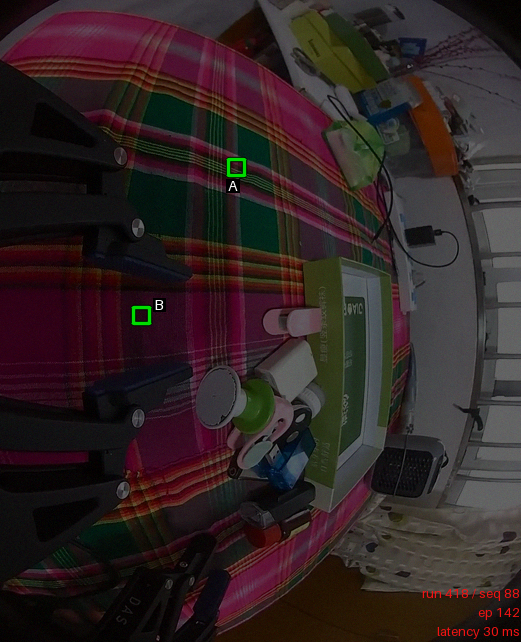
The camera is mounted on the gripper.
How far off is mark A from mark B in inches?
4.9 inches

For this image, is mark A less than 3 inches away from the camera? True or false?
False

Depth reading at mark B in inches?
4.4 inches

